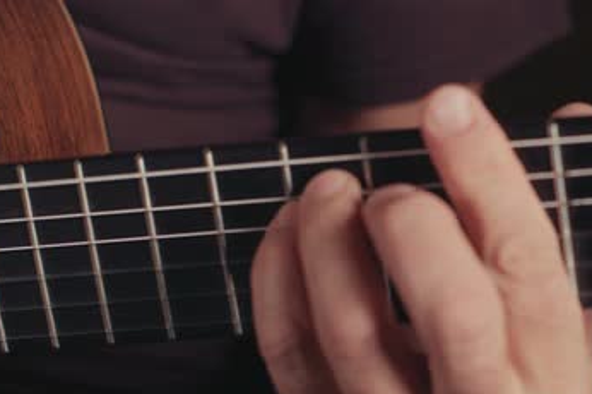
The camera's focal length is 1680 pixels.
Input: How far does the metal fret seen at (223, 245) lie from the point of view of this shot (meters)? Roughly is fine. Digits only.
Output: 0.49
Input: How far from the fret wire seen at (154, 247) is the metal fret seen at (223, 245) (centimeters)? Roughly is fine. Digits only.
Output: 2
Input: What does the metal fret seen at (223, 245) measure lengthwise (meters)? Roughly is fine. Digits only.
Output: 0.06
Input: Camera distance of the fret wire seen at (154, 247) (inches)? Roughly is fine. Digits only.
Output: 20
